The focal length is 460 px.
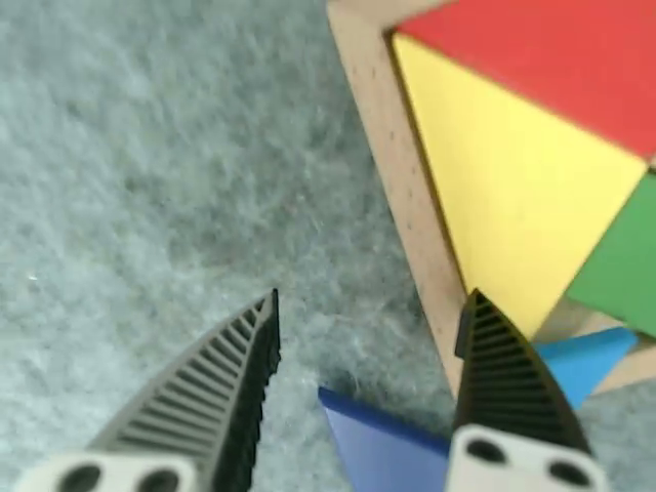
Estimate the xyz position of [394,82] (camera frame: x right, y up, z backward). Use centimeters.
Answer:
(1.6, 3.4, -10.0)

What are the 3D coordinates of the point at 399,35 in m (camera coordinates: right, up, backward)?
(0.017, 0.043, -0.099)

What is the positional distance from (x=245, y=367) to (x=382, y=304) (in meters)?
0.047

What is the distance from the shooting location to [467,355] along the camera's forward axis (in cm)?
9.8

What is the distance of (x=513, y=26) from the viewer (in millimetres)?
96

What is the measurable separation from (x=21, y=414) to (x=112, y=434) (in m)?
0.093

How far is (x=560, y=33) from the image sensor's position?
0.096 m

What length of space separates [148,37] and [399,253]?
7.9 centimetres

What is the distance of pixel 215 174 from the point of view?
11.7 cm

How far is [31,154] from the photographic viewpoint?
0.118 meters

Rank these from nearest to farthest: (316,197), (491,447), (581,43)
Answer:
(491,447) < (581,43) < (316,197)

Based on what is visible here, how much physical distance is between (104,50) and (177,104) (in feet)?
0.065

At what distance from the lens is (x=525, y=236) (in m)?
0.112

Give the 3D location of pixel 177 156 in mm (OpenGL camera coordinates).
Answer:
(-34, 21, -116)

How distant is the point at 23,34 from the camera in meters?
0.107

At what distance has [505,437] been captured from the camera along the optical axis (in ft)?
0.245

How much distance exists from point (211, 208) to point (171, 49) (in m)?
0.038

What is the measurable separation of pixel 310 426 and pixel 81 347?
0.071 metres

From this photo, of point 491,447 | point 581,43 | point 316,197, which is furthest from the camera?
point 316,197

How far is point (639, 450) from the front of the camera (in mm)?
144

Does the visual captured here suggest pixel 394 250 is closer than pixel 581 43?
No

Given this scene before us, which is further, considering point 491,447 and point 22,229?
point 22,229
